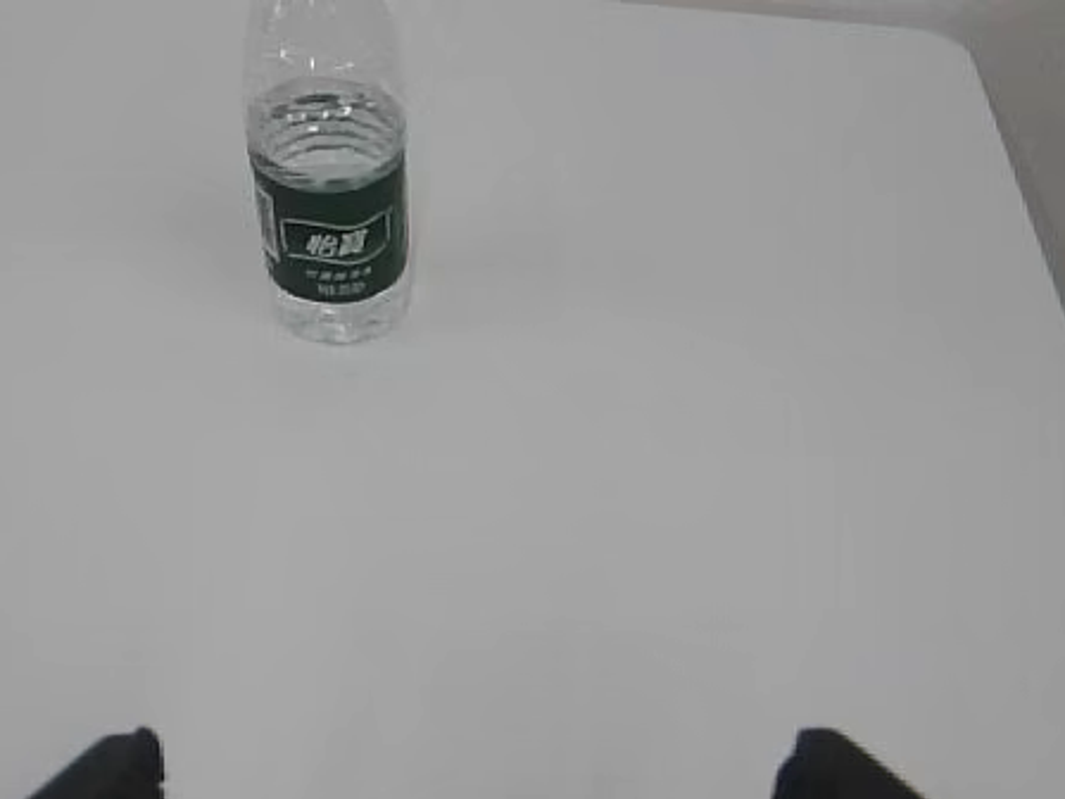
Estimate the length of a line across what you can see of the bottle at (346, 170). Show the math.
Actual span ≈ 5.7 cm
Opposite edges: (254, 173), (408, 169)
Apparent span = √((408 - 254)² + (173 - 169)²) = 154 px
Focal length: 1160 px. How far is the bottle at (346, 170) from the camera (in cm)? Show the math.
Distance = focal length · actual span / apparent span = 1160 · 5.7 / 154 = 42.9 cm
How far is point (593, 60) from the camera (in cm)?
62.7
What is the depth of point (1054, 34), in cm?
66.8
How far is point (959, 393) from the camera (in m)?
0.49
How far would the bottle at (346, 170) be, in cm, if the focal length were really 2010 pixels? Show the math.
Distance = focal length · actual span / apparent span = 2010 · 5.7 / 154 = 74.4 cm
